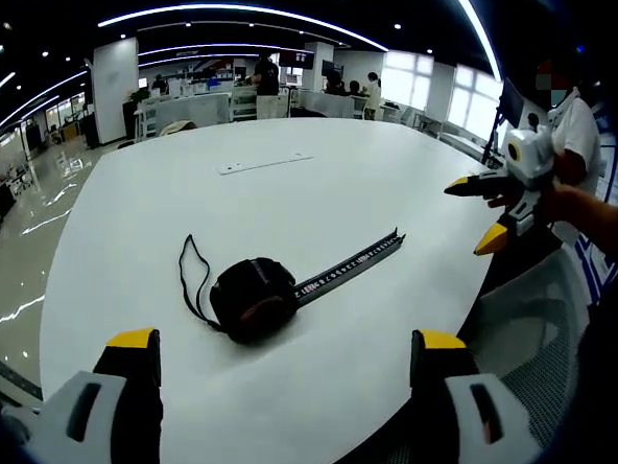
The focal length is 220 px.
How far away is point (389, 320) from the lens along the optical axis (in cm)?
25.6

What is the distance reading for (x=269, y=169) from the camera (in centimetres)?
54.8

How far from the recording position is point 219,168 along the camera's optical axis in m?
0.527

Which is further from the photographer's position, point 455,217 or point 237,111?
point 237,111

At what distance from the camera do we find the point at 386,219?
433 millimetres

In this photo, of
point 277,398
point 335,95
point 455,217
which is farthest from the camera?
point 335,95

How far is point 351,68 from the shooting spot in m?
5.454

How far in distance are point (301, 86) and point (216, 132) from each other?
10.161 feet

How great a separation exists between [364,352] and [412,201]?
42.2 centimetres

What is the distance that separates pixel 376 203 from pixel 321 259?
0.232 meters

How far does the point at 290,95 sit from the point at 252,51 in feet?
12.324

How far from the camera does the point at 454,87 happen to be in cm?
359.1

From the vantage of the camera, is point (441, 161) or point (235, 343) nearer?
point (235, 343)

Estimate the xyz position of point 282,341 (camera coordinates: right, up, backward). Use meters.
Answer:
(-0.028, -0.121, -0.221)

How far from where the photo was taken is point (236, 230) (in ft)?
1.152

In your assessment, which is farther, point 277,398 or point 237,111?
point 237,111

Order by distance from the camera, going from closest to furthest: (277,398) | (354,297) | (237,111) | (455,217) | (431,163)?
1. (277,398)
2. (354,297)
3. (455,217)
4. (431,163)
5. (237,111)

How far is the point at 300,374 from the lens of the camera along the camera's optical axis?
0.193 metres

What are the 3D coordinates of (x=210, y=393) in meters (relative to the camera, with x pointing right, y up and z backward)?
(-0.095, -0.162, -0.159)

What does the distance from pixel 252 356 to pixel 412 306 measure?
221 millimetres

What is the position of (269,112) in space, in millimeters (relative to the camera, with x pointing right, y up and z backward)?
(-524, 1665, -2704)

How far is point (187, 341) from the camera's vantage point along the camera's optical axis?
19.7 centimetres

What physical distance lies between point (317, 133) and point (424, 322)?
88.1cm
